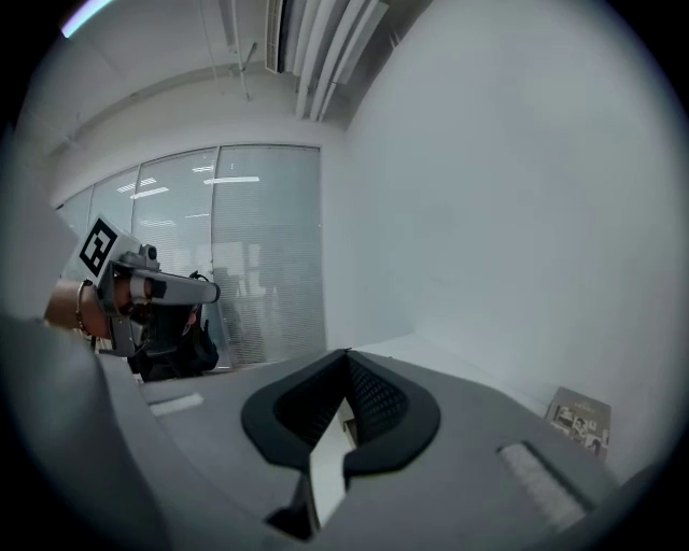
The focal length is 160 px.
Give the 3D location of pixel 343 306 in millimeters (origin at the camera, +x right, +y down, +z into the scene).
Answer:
(-21, 343, 1626)

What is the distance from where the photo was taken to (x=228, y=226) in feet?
4.25

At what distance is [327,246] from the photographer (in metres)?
1.55

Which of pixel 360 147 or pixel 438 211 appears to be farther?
pixel 360 147

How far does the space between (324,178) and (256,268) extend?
43.52 inches

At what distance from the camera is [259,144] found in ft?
4.21

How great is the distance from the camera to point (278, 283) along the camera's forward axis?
4.837 ft

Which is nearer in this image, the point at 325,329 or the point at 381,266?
the point at 381,266

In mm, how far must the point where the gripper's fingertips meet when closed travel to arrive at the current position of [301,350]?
1754

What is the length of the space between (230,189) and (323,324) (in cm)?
163.0

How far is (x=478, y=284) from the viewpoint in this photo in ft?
1.48

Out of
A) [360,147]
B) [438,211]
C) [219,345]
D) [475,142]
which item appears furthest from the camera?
[219,345]

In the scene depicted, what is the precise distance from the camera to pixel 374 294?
3.878ft

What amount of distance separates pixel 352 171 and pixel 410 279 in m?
1.16

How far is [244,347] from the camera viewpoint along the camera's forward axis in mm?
1424

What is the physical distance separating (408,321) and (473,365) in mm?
399

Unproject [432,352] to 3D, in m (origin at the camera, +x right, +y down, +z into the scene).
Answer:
(0.356, 0.331, 0.588)

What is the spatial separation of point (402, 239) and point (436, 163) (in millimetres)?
403

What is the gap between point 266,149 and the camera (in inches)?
52.10

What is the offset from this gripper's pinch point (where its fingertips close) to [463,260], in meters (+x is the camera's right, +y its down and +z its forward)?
(0.423, -0.094, 0.397)

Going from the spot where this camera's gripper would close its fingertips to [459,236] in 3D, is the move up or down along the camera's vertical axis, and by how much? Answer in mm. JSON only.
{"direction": "up", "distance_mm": 183}

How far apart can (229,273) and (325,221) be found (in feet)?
3.42

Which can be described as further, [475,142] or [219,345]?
[219,345]

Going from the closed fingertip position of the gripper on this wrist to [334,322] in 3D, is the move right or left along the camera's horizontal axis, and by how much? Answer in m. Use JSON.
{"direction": "left", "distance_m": 0.114}

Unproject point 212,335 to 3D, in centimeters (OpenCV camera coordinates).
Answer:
(-134.8, 63.6, 131.4)

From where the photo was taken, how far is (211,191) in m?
1.20

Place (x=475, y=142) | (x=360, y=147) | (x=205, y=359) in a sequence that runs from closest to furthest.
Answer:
(x=475, y=142)
(x=205, y=359)
(x=360, y=147)
